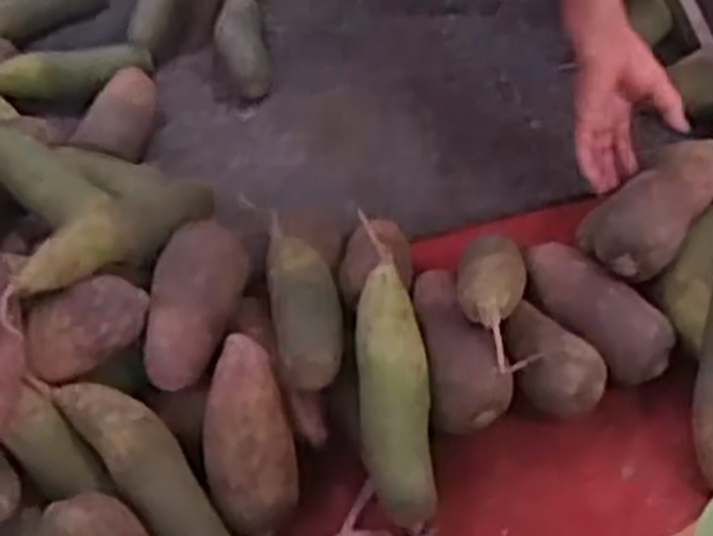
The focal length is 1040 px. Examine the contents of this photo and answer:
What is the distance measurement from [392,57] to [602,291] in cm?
46.8

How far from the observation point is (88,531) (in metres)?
0.733

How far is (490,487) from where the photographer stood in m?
0.830

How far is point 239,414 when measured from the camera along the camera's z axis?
2.642 ft

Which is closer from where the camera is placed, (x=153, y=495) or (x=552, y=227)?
(x=153, y=495)

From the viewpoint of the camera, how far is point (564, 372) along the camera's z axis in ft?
2.723

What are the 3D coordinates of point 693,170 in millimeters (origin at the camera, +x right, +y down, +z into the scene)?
(304, -86, 937)

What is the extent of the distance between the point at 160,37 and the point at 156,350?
54.6 centimetres

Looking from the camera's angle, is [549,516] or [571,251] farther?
[571,251]

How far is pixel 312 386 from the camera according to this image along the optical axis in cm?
82.5

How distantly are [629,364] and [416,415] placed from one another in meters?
0.192

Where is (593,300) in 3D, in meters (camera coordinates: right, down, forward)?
(0.201, 0.028, 0.872)

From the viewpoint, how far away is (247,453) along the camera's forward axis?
801mm

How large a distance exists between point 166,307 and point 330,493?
20.0cm

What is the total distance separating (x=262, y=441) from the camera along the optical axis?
0.802 meters

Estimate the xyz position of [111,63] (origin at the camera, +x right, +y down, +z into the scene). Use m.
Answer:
(-0.287, -0.237, 1.266)

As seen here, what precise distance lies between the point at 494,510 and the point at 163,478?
26.3 cm

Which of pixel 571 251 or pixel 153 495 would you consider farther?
pixel 571 251

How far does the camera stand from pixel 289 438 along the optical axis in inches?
31.72

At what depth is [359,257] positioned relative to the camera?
911 millimetres

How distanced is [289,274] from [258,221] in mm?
149
